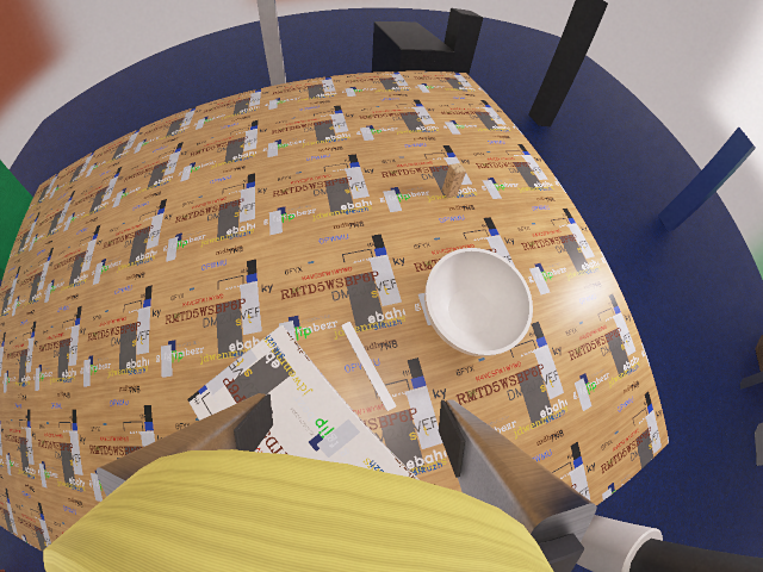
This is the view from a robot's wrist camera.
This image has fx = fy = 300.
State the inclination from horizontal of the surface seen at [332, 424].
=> 0°
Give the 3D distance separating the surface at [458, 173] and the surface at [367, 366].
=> 25 centimeters
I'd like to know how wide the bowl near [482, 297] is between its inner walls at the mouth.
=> 11 centimeters
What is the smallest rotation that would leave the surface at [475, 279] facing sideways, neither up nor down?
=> 58°
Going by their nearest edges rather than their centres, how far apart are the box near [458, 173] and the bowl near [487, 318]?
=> 11 centimeters
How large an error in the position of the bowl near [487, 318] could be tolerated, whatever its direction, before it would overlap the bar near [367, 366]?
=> 7 centimeters
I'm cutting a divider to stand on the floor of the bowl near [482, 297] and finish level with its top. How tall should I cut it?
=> 4 centimeters
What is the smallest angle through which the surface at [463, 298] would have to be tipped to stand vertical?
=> 90°
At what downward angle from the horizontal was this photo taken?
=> 65°
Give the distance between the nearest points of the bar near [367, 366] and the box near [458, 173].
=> 22 centimeters
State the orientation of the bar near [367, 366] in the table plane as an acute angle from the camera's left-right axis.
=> 61°
